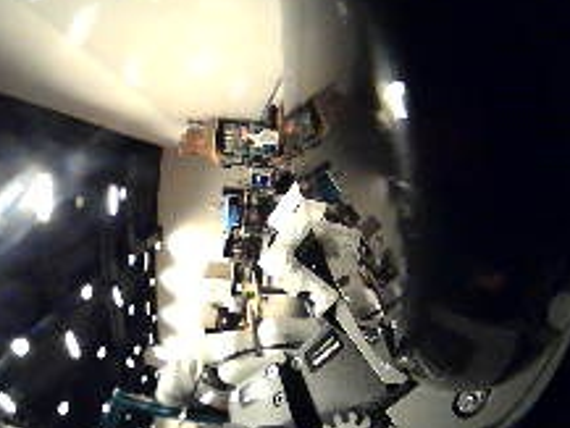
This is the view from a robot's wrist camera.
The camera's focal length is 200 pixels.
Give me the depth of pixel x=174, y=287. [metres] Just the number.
5.722
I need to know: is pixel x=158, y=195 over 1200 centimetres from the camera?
Nope
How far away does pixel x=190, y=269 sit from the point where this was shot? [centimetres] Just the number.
579.5
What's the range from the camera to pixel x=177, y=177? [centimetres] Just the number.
569.7
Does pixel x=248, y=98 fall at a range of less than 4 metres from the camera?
Yep
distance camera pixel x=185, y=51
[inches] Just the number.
34.1
